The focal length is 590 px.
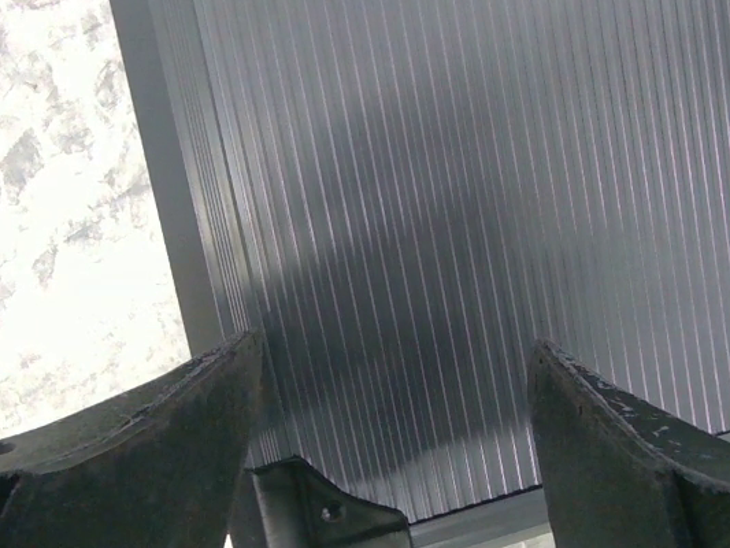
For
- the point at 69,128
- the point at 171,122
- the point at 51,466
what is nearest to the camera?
the point at 51,466

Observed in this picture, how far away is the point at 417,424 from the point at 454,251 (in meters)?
0.050

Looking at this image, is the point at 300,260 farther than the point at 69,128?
No

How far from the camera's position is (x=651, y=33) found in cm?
16.5

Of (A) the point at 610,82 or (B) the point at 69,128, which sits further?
(B) the point at 69,128

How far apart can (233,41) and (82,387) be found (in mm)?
165

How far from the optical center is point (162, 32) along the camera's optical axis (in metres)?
0.151

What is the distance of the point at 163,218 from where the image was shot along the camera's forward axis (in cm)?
15.9

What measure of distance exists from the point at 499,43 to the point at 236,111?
73 mm

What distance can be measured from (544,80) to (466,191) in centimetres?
3.9

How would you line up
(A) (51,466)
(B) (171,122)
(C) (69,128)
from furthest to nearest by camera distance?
1. (C) (69,128)
2. (B) (171,122)
3. (A) (51,466)

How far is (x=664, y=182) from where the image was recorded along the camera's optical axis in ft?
0.553

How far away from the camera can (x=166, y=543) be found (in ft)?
0.321

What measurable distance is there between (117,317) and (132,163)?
6.2 cm

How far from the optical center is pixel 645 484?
71mm

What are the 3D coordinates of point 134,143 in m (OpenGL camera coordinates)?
(-0.091, 0.052, -0.245)

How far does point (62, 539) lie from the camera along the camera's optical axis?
0.231ft

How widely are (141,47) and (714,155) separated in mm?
163

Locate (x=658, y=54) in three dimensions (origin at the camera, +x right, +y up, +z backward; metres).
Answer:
(0.086, 0.064, -0.165)

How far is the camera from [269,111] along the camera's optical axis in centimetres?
15.5

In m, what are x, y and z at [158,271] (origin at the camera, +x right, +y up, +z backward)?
(-0.084, 0.001, -0.250)

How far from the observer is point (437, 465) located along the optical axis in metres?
0.168
